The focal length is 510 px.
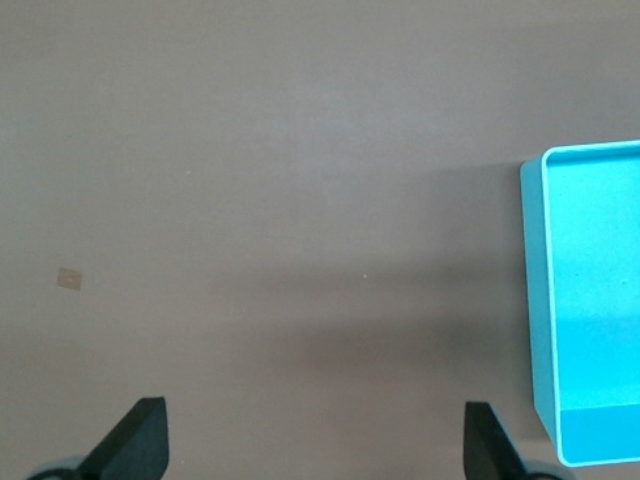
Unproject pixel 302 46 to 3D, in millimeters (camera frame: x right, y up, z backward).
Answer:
(-19, 217, -562)

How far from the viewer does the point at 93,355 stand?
0.623 meters

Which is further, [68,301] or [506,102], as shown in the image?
[68,301]

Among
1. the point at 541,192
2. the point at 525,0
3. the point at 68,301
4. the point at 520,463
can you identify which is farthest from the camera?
the point at 68,301

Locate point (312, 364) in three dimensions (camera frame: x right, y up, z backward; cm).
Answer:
(-0.8, -14.7, -60.1)

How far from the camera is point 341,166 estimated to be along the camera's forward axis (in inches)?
22.56

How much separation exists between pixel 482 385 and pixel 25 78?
0.637 meters

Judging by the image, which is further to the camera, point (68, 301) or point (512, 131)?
point (68, 301)

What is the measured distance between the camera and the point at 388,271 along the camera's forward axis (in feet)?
1.908

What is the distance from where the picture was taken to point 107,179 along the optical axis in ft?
1.964

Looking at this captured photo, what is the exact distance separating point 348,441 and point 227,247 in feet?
0.894

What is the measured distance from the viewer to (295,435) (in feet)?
2.009

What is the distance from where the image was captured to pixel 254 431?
0.616m

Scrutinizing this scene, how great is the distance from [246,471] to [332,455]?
0.107 meters

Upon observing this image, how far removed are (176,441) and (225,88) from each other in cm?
42.4

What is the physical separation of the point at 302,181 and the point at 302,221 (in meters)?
0.045

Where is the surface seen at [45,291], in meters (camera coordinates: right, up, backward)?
(-0.325, -0.061, -0.620)

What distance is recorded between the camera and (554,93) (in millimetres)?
544

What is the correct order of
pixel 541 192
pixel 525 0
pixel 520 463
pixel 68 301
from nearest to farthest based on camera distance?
pixel 520 463 < pixel 541 192 < pixel 525 0 < pixel 68 301

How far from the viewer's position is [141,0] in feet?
1.880

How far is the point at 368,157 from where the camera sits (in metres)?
0.569

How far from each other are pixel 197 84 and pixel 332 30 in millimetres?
163
